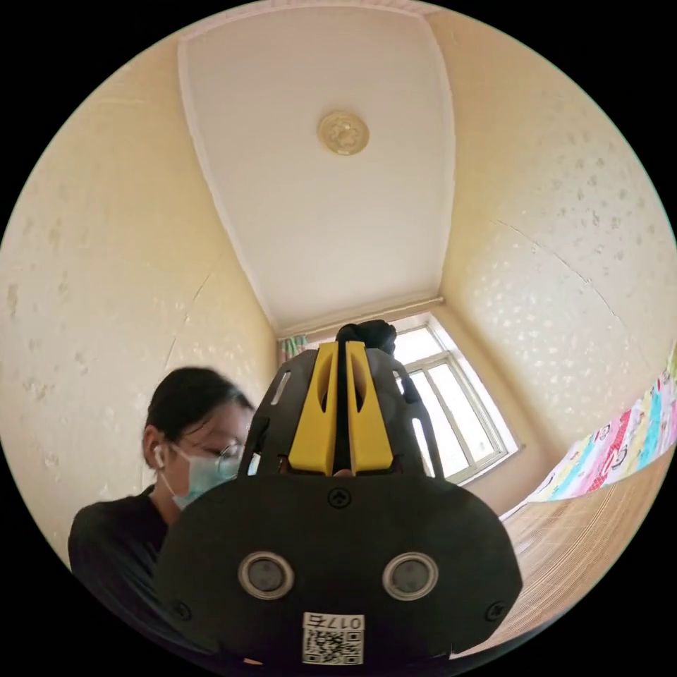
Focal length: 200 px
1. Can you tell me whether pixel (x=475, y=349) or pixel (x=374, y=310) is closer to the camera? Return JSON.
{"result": "pixel (x=475, y=349)"}
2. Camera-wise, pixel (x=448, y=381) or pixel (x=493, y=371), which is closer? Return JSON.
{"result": "pixel (x=493, y=371)"}
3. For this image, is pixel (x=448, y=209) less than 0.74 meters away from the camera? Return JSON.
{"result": false}
